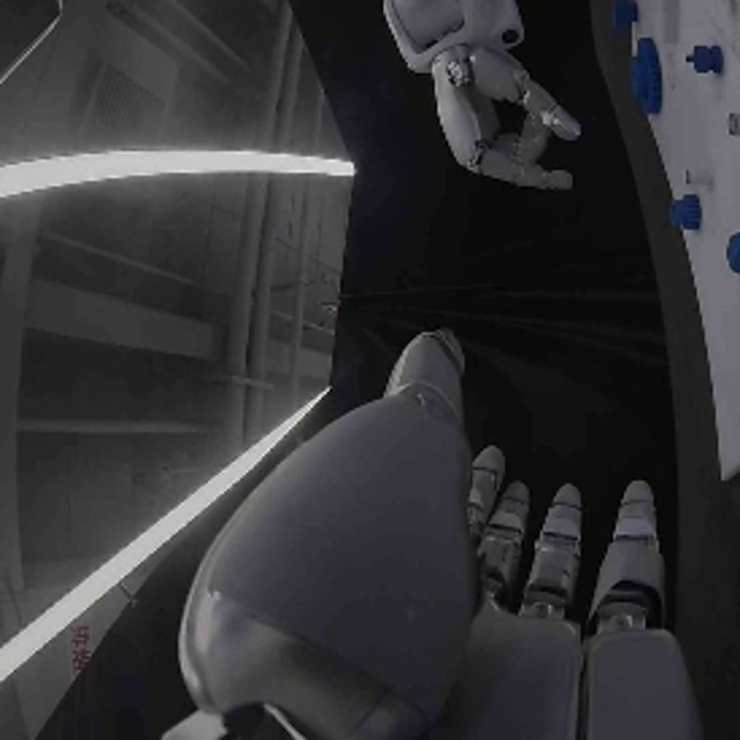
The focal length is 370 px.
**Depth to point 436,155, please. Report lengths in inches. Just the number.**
59.0

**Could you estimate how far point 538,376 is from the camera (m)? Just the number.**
0.934

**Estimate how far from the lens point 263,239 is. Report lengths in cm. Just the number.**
237.5

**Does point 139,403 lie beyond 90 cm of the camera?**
Yep

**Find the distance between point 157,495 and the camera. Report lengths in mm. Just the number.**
2244

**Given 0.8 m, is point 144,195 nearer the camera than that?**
Nope

